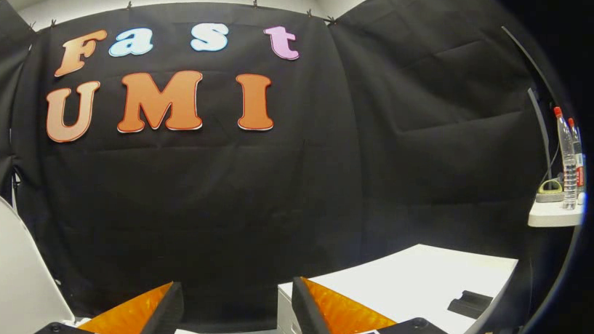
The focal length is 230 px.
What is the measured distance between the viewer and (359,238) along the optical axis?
1.290m

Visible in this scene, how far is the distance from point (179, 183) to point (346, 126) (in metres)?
0.956

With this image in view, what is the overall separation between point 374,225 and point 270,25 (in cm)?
150.4

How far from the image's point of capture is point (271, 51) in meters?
1.200

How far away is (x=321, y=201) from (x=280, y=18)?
136.2cm

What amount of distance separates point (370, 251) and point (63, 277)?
1938 millimetres

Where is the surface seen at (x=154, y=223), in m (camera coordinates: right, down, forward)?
(-0.646, 0.295, 0.904)

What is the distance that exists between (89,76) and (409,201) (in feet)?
6.073

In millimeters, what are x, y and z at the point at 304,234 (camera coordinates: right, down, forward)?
(52, 392, 1159)

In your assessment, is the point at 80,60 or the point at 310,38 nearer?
the point at 80,60

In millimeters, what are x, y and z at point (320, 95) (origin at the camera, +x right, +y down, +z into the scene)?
(149, -463, 1282)

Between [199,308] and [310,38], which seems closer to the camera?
[199,308]

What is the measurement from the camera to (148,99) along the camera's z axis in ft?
2.999

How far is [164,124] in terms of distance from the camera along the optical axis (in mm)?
946

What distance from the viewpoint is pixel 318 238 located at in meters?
1.186

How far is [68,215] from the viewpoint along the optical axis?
0.748 meters

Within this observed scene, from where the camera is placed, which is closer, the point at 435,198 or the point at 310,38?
the point at 435,198

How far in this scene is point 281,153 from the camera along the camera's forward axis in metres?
1.140

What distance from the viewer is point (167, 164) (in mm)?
940

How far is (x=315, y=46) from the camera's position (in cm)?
134.7

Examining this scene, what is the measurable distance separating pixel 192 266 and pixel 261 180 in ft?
1.946
